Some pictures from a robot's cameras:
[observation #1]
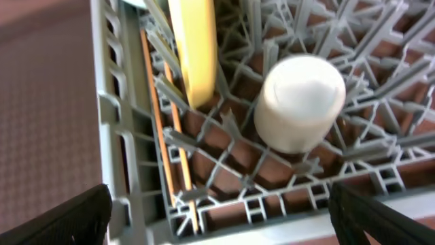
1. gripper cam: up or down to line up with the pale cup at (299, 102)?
Up.
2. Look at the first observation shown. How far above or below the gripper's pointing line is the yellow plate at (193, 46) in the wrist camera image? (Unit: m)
Up 0.057 meters.
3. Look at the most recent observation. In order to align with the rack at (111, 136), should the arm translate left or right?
Left.
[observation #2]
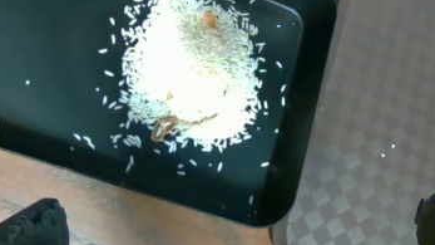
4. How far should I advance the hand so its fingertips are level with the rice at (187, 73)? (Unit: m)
Around 0.195 meters.
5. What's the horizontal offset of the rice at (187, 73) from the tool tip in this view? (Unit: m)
Left 0.038 meters.
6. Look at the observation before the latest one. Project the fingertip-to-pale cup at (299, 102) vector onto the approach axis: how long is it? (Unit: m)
Around 0.077 meters.
